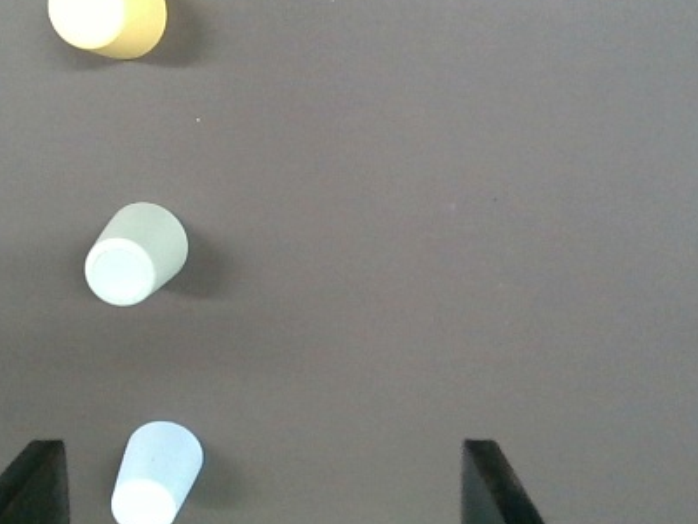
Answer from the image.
The point at x=402, y=450: how much farther than the point at x=7, y=54 in cm?
13.6

The point at x=667, y=439: how much farther than the point at x=629, y=133 in cm?
9.7

camera to the point at x=378, y=223 distance pls
In cm, please.
60.0

What distance separates the point at x=552, y=220 from the camera in cm?
60.6

